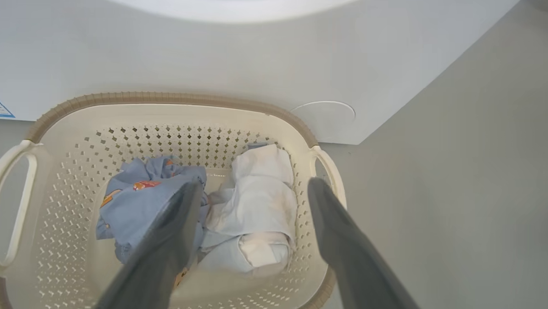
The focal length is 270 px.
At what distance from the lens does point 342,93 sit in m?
0.333

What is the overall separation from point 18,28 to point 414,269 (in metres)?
0.542

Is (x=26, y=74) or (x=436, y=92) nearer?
(x=26, y=74)

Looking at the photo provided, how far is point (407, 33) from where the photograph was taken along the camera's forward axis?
25.2 cm

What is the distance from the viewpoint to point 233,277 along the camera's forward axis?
0.310 meters

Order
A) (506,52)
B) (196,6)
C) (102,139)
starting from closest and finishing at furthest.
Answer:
(196,6) < (102,139) < (506,52)

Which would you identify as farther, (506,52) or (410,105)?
(506,52)

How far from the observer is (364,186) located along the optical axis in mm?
455

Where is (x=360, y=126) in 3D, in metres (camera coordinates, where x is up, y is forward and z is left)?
(0.042, 0.418, -0.131)

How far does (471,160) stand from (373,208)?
0.281m

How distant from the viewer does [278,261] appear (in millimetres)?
271

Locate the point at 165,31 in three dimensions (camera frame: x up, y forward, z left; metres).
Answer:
(0.106, 0.223, 0.094)

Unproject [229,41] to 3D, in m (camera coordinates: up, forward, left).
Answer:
(0.103, 0.241, 0.041)

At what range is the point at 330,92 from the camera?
328 mm

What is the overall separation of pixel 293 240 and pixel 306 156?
3.61 inches

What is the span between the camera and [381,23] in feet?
0.785

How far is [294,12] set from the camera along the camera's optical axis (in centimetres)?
22.5

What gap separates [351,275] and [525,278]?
0.587m

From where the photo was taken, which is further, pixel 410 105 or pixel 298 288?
pixel 410 105

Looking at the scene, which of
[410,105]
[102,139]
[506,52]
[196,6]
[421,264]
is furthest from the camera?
[506,52]

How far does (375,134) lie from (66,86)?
47.8cm

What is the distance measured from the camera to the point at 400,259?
414mm
